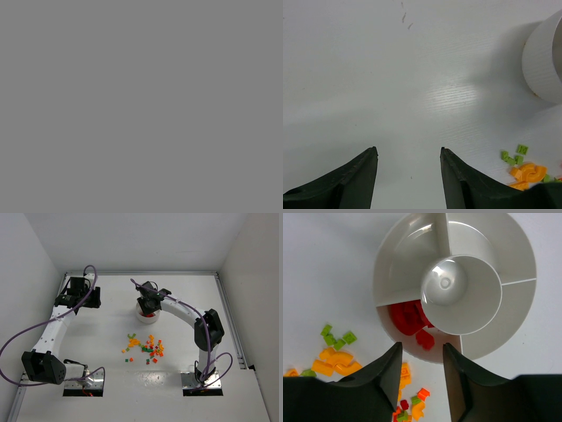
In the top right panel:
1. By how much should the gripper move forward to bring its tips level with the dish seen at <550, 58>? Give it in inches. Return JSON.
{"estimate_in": 6.3}
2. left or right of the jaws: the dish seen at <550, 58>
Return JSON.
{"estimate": "right"}
